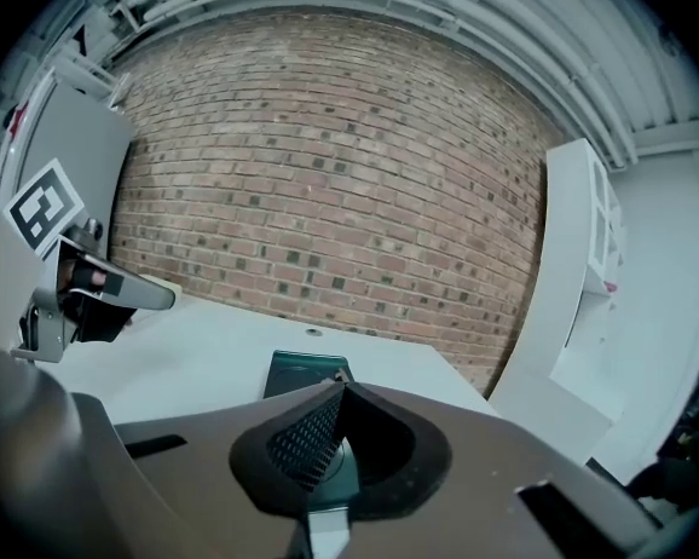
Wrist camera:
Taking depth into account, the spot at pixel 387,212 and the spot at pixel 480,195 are 18 in apart.
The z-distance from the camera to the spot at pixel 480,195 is 26 in.
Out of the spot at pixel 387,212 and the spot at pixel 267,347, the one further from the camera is the spot at pixel 387,212.
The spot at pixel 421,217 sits 26 in from the camera.
